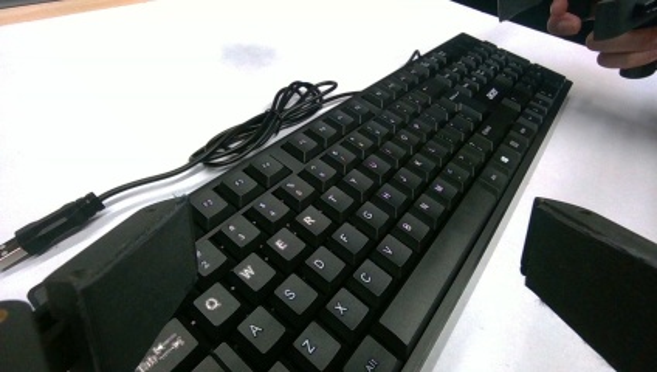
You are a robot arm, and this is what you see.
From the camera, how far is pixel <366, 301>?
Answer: ~0.144 m.
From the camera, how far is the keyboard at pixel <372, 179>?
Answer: ~0.190 m.
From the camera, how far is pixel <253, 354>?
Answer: ~0.121 m.
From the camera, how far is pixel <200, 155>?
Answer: ~0.197 m.
